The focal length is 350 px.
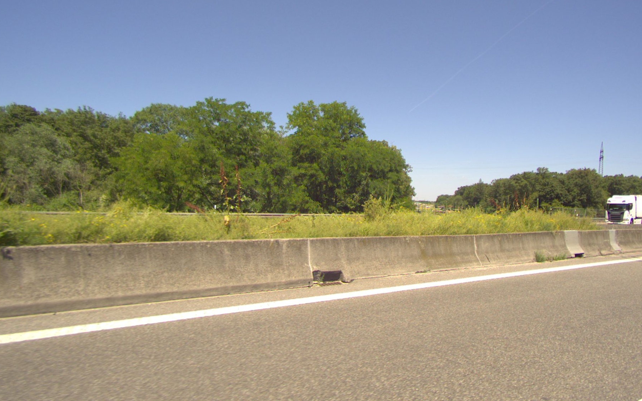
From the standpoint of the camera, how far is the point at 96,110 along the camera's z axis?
194ft

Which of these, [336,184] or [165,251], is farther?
[336,184]

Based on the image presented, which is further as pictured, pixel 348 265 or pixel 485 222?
pixel 485 222

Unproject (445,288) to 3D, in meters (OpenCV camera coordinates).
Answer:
(2.41, 1.63, 6.75)

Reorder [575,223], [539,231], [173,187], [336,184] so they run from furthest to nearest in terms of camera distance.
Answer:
[336,184] > [173,187] > [575,223] > [539,231]

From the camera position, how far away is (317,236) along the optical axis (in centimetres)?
752

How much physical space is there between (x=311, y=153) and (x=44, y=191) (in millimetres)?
27373

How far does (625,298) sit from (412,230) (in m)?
4.27

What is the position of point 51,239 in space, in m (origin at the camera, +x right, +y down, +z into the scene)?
(-4.09, 0.57, 5.35)

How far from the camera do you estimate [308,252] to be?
23.5ft

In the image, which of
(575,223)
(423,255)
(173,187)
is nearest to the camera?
(423,255)

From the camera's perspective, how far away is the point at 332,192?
41923mm

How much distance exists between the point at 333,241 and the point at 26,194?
39.1 metres

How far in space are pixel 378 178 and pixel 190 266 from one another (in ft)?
122

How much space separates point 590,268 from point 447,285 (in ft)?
17.1

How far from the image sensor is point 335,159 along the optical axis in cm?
3848

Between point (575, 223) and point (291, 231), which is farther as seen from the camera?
point (575, 223)

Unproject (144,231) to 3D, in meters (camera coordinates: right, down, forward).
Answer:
(-2.97, 0.49, 5.94)

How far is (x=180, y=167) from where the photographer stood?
30.5m

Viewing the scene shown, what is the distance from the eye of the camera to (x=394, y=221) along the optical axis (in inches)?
345

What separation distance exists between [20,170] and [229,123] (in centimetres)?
2223

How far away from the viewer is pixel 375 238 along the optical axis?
26.2 feet

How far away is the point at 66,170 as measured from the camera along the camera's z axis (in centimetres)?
3784
